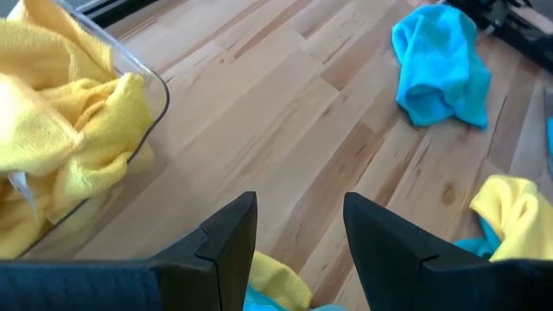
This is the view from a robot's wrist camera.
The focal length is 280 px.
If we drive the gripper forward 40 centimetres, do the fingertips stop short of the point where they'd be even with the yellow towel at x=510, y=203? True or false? false
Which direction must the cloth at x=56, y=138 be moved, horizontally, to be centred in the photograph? right
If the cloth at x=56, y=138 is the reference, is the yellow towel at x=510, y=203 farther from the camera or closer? farther
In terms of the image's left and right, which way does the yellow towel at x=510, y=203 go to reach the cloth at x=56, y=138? left
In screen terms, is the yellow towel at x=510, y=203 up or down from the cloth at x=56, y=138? down
